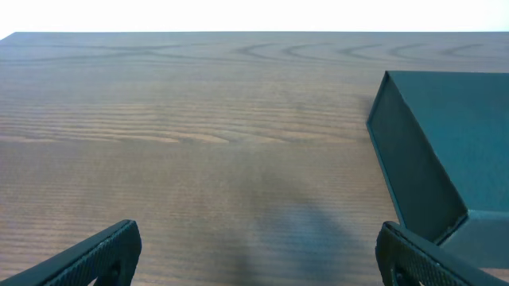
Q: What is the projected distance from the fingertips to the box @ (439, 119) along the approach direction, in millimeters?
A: Something like 140 mm.
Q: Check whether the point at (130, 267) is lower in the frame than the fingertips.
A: Yes.
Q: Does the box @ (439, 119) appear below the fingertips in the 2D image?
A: No.
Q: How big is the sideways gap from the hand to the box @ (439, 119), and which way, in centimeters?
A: That's 16 cm right.
